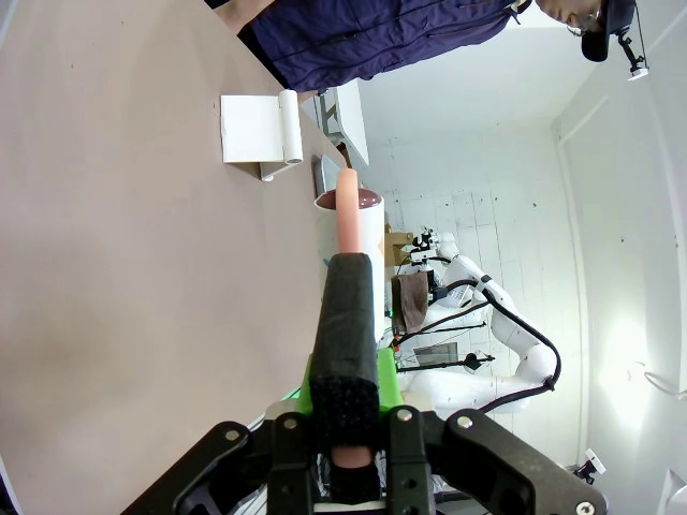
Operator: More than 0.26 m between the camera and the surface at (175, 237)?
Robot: Yes
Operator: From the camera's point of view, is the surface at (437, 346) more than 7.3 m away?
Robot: No
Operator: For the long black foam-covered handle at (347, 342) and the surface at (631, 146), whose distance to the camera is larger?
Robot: The surface at (631, 146)
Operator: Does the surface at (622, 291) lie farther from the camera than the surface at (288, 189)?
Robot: Yes
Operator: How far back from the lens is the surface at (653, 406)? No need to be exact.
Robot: 1.9 m
